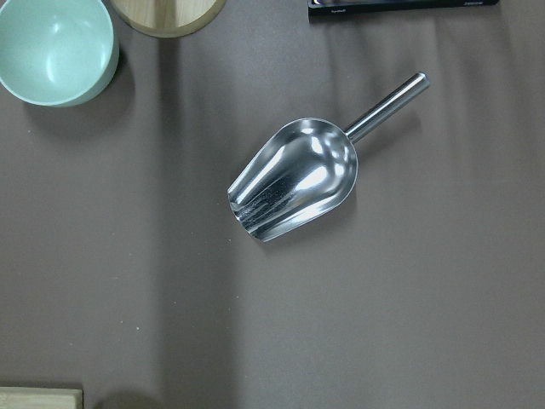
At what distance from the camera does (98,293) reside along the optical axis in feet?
1.467

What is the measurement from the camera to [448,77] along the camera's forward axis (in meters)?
0.436

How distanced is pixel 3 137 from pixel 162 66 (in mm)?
206

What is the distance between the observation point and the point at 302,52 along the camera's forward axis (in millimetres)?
448

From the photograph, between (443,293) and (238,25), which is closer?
(443,293)

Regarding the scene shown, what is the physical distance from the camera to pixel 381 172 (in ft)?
1.427

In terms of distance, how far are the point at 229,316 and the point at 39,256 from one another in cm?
23.0

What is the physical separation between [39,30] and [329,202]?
1.232 feet

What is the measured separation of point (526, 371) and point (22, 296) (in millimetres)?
563

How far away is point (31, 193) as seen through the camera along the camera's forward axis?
1.502ft

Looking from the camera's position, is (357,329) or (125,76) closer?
(357,329)

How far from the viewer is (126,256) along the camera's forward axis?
44.7cm

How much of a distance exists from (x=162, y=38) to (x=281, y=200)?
0.779ft

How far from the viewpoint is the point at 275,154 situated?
16.26 inches

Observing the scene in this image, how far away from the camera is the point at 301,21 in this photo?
45.0 cm

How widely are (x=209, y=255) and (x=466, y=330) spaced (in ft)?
0.948

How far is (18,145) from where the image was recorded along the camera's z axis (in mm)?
462

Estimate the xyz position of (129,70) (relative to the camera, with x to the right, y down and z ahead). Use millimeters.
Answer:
(-168, -155, 459)

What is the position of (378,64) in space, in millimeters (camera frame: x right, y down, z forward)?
(118, -156, 441)

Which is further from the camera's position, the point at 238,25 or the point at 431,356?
the point at 238,25

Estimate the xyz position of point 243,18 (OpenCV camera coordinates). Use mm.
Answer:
(-34, -213, 454)
